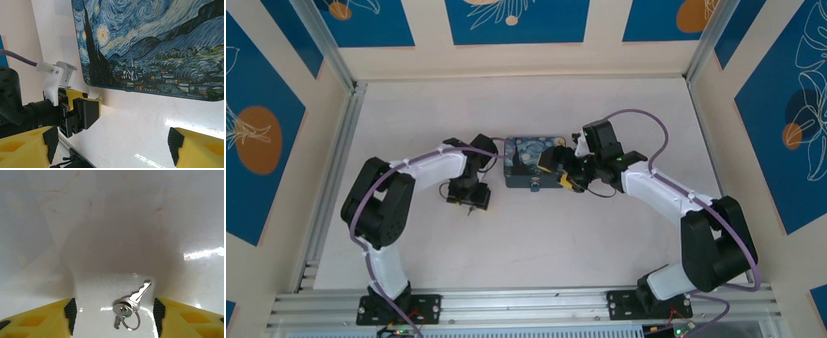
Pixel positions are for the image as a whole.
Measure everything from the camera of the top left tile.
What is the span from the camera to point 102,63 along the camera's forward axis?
16.2 centimetres

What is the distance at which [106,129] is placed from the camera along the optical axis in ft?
1.068

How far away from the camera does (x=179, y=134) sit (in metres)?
0.080

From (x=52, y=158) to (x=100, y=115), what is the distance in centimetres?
19.7

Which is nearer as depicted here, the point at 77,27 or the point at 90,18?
the point at 90,18

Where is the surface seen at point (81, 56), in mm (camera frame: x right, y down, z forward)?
(-44, -39, 198)

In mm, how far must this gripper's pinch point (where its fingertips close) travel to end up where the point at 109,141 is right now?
255

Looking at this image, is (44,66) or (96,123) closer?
(44,66)

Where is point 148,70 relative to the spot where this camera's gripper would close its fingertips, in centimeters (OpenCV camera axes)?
(3.0, -4.5, 2.1)

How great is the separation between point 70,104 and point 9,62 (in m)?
0.481

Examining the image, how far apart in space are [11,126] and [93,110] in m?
0.132

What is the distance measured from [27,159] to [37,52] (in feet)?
2.326

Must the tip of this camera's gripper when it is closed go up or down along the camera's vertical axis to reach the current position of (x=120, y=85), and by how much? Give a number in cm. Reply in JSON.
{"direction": "up", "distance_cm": 3.2}

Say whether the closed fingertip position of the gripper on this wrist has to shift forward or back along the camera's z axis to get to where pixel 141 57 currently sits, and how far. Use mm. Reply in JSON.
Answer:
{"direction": "forward", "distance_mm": 24}

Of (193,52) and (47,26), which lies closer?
(193,52)

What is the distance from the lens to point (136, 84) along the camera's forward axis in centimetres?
12.9

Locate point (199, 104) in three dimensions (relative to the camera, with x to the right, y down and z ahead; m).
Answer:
(0.103, 0.024, 0.159)

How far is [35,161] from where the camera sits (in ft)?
0.227

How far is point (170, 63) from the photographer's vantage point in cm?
10.0

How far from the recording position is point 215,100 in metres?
0.083

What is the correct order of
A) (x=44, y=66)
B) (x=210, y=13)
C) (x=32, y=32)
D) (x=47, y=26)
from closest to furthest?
(x=210, y=13)
(x=44, y=66)
(x=47, y=26)
(x=32, y=32)

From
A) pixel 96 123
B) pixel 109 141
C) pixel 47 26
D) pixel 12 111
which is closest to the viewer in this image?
pixel 12 111

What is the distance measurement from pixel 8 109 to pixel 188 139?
204 millimetres

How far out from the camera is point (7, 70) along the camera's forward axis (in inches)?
7.27

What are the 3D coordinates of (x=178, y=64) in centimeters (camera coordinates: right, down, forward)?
(4.7, -1.4, 9.6)

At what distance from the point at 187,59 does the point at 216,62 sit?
16mm

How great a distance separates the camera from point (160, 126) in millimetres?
207
